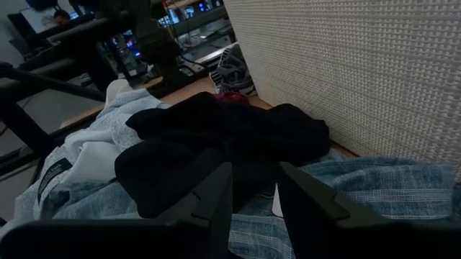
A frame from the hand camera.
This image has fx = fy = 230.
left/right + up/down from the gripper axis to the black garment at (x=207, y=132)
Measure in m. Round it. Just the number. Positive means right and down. -0.03, 0.02
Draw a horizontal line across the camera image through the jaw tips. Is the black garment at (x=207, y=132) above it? yes
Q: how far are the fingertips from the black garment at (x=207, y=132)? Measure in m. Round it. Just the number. 0.11
